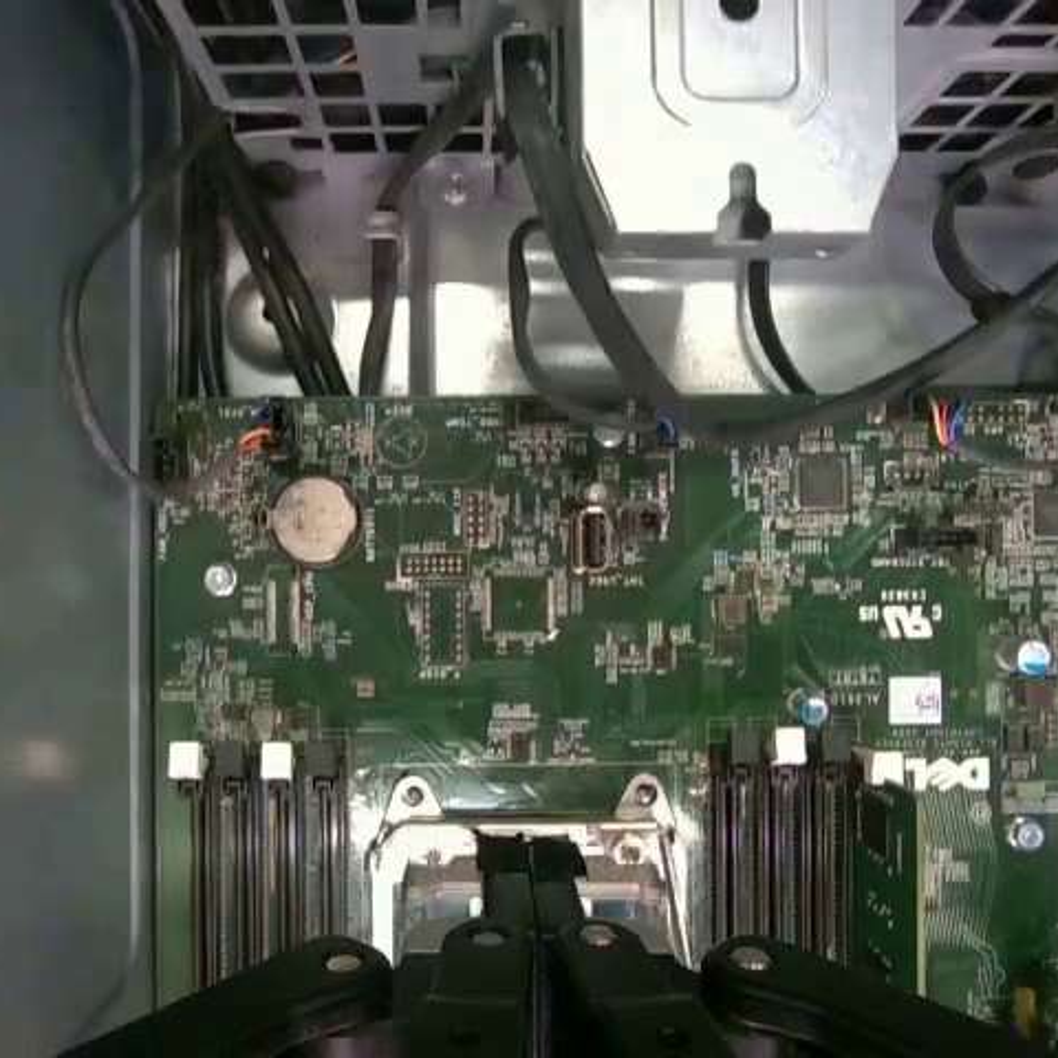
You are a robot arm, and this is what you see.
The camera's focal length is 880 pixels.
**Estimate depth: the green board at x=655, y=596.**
Around 8.4 in.

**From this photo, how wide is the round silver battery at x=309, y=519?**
Around 0.8 in, I'd say.

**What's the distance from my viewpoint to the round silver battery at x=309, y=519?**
8.2 in from the camera.

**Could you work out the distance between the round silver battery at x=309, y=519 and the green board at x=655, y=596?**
roughly 3.4 in

